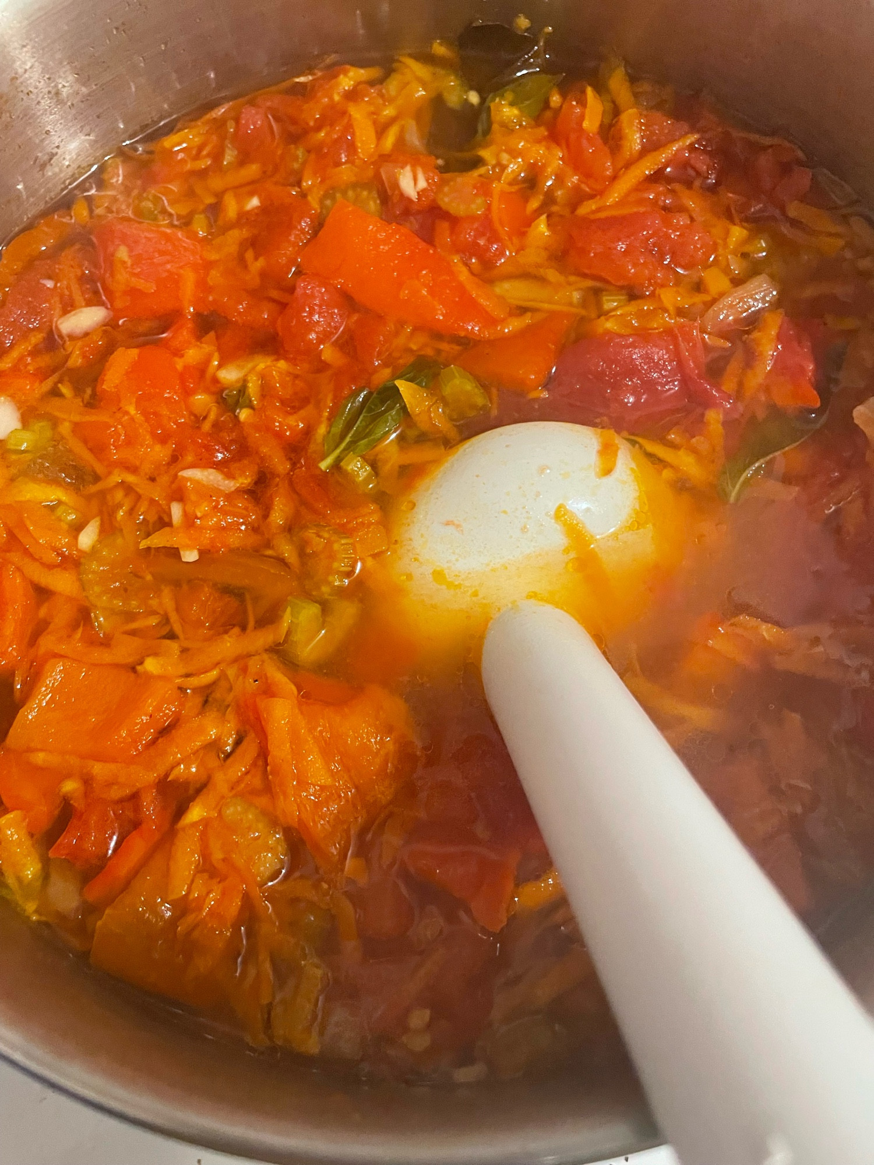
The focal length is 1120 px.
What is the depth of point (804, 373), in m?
0.285
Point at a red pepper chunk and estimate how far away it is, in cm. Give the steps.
Position in the image: (394, 274)
Opposite edges: (319, 232), (492, 329)
Size in pixels = √((492 − 319)² + (329 − 232)²) = 198 px
Physical size ≈ 5.2 cm
Depth = focal length × physical size ÷ size in pixels = 1120 × 5.2 ÷ 198 = 29.4 cm
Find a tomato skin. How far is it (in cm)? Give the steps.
Position in the image: (631, 380)
Opposite edges: (547, 391), (704, 370)
Size in pixels = √((704 − 547)² + (391 − 370)²) = 158 px
Physical size ≈ 4.0 cm
Depth = focal length × physical size ÷ size in pixels = 1120 × 4.0 ÷ 158 = 28.4 cm
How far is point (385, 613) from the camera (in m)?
0.267
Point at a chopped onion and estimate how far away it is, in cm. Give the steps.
Position in the image: (740, 305)
Opposite edges: (702, 328), (775, 283)
Size in pixels = √((775 − 702)² + (328 − 283)²) = 86 px
Physical size ≈ 2.3 cm
Depth = focal length × physical size ÷ size in pixels = 1120 × 2.3 ÷ 86 = 30.0 cm
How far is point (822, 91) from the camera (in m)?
0.306
